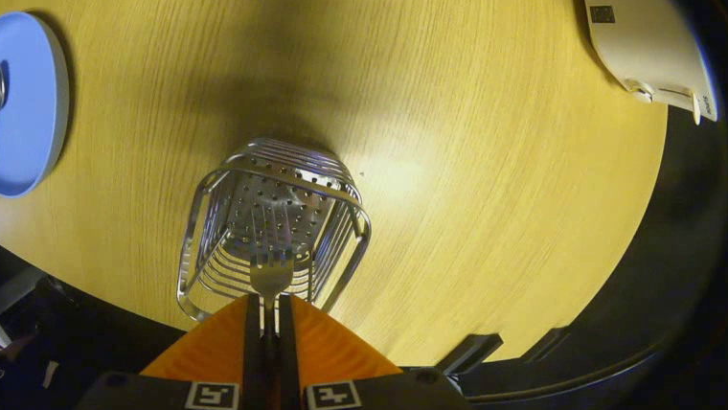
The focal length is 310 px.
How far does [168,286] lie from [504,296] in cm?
34.4

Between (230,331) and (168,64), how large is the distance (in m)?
0.207

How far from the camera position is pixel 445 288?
283 millimetres

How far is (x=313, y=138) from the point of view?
0.211 meters

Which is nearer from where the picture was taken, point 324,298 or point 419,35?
point 419,35

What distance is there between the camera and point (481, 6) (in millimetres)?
185

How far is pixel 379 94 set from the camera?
204 mm

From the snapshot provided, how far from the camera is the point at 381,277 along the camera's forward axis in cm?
26.8

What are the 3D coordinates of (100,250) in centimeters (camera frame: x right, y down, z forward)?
(-25.5, 6.1, 22.9)

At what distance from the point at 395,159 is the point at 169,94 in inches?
6.91

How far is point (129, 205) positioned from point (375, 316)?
10.08 inches

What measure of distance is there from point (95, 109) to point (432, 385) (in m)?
0.295

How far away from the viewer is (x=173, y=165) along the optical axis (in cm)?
20.5

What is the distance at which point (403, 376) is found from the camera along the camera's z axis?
0.254ft

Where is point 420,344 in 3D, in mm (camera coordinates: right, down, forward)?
(73, 176, 317)

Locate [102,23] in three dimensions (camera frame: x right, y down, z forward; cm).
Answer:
(-19.6, -16.9, 14.3)

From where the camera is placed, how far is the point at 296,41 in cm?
18.1

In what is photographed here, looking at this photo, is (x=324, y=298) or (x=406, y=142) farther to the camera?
(x=324, y=298)

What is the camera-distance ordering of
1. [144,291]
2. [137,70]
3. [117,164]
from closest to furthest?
[137,70] → [117,164] → [144,291]

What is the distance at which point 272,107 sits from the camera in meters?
0.198

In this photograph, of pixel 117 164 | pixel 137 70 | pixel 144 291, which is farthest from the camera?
pixel 144 291

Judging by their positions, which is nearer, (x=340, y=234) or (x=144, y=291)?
(x=340, y=234)

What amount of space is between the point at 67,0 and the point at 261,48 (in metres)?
0.209
